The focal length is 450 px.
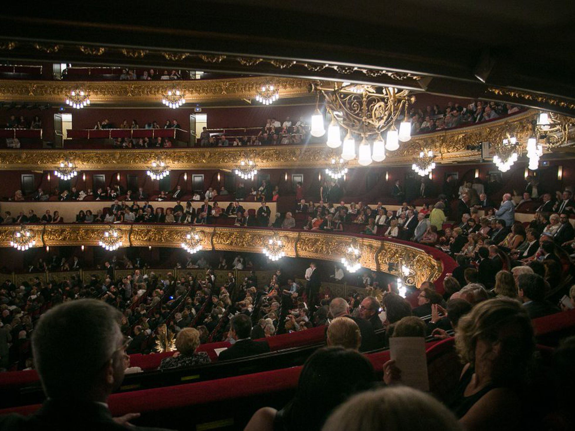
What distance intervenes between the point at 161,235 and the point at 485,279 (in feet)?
63.8

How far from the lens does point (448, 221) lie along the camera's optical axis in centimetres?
1630

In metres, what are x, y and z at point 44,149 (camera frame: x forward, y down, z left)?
(24.86, -3.62, 13.38)

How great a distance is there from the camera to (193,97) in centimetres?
2509

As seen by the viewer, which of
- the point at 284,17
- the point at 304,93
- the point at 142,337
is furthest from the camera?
the point at 304,93

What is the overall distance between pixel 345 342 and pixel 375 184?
2019 centimetres

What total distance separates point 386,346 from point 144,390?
7.87ft

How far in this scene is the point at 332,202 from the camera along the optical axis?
2145cm

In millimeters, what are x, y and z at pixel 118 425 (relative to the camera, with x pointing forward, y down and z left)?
(1364, 633, 508)

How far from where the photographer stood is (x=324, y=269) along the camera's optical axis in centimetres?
2153

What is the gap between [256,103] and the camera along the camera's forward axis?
26391mm

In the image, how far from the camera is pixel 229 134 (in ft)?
86.8

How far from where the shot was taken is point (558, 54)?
3742 mm

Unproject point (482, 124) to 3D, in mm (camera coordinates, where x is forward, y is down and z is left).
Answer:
(14617, -2944, -6291)

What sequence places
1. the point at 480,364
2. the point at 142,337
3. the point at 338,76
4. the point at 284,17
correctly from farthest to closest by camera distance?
the point at 142,337
the point at 338,76
the point at 284,17
the point at 480,364

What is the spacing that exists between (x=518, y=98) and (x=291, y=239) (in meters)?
16.3

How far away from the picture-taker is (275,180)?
25453 mm

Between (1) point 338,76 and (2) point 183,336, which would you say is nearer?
(1) point 338,76

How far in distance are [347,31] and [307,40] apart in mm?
314

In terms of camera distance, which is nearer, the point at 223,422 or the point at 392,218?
the point at 223,422

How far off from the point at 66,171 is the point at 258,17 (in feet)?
79.9

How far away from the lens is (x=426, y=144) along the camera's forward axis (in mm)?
17594

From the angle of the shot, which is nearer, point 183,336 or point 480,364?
point 480,364
